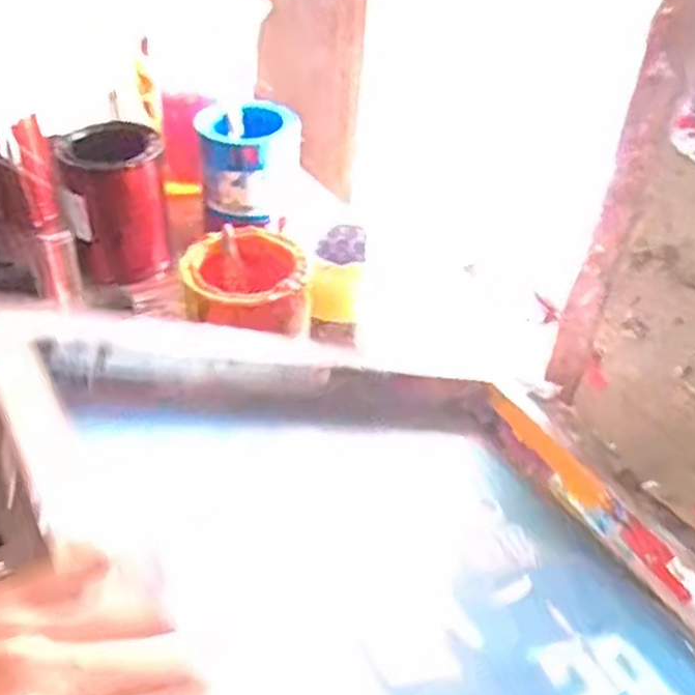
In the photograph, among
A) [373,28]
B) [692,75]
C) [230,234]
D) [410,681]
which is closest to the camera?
[410,681]

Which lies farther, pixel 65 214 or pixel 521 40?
pixel 521 40

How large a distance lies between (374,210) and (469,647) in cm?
79.9

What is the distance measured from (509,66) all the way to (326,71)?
24.1cm

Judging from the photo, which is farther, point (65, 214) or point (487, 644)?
point (65, 214)

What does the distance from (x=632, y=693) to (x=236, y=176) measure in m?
0.60

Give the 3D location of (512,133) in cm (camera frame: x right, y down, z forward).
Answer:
(21.7, -28.4, 107.5)

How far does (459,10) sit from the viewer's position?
38.06 inches

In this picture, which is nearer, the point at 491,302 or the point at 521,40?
the point at 521,40

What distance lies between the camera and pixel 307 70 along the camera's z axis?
108.0cm

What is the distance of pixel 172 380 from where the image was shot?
47.9 cm

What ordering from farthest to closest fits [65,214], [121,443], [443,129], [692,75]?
[443,129] > [65,214] > [692,75] > [121,443]

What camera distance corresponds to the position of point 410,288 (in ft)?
3.83

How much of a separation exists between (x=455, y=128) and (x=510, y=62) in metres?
0.10

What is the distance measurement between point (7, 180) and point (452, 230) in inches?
23.35

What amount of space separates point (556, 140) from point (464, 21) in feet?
0.66

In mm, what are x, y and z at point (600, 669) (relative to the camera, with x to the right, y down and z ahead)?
(146, 187, 459)

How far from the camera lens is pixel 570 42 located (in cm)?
101.8

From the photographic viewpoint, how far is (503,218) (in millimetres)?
1118

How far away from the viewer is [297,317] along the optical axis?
2.135 ft

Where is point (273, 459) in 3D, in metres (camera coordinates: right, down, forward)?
(-0.047, 0.071, 0.492)

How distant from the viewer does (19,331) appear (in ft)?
1.32

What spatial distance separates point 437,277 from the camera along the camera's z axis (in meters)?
1.16
